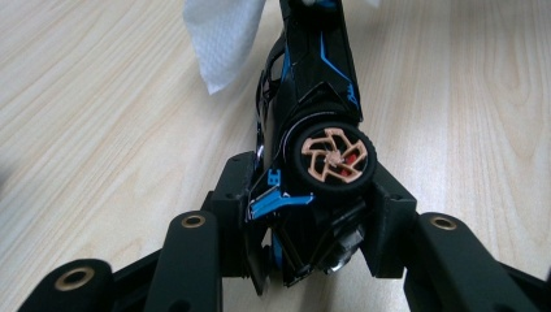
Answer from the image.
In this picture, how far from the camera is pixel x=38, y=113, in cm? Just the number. 17.4
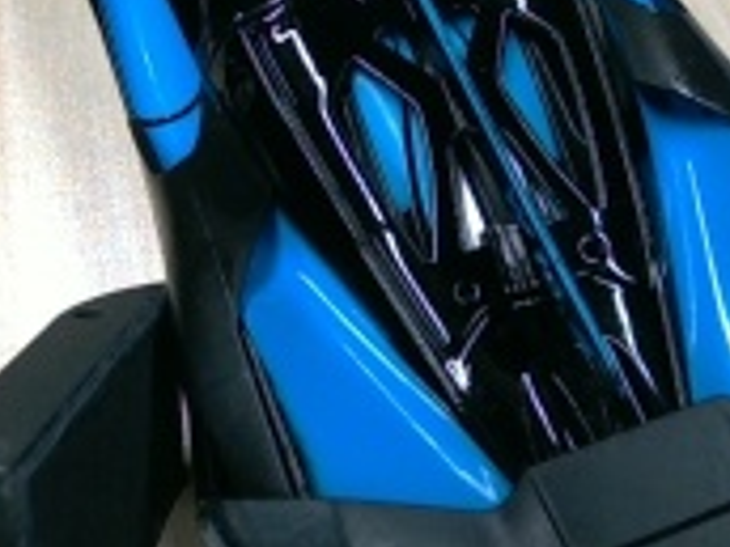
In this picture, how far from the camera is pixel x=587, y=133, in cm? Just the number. 7.8
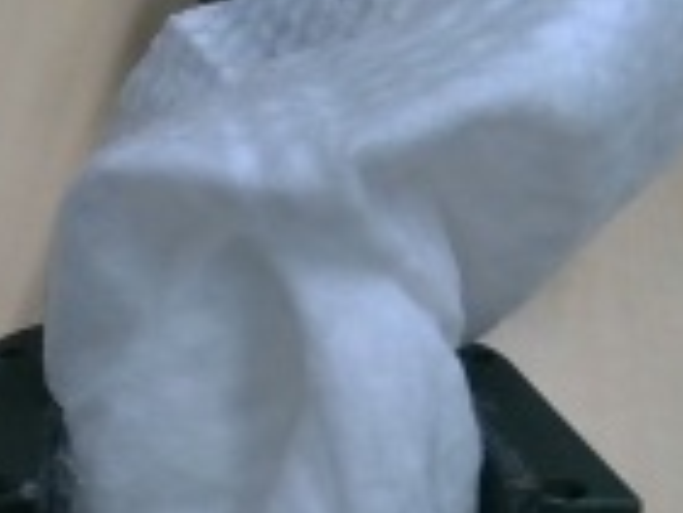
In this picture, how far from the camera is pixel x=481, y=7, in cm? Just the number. 8.6
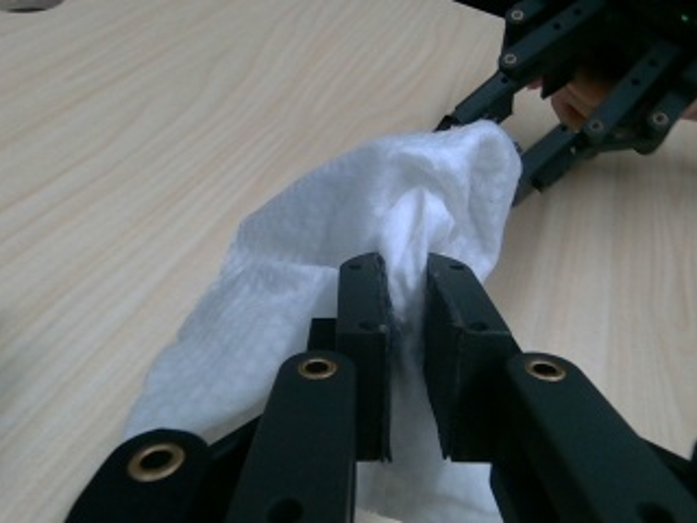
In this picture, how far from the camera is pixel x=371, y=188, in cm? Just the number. 11.8
